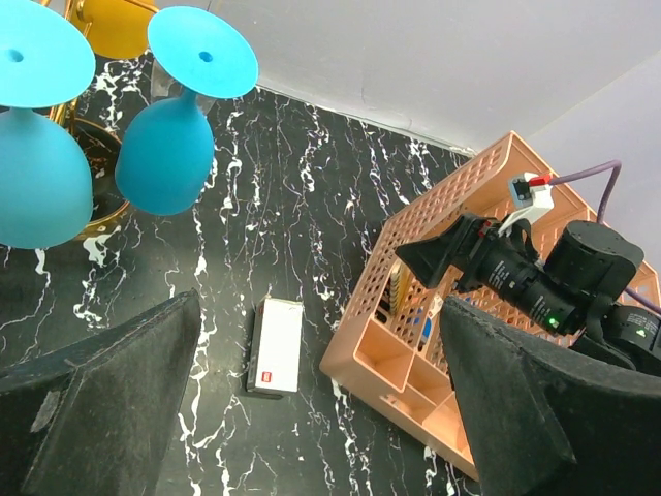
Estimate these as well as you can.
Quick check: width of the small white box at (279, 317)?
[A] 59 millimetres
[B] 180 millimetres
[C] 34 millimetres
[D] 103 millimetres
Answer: A
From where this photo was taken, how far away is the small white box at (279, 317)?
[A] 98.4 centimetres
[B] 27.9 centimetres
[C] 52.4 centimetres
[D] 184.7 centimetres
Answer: C
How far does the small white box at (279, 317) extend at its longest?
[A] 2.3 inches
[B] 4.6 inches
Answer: B
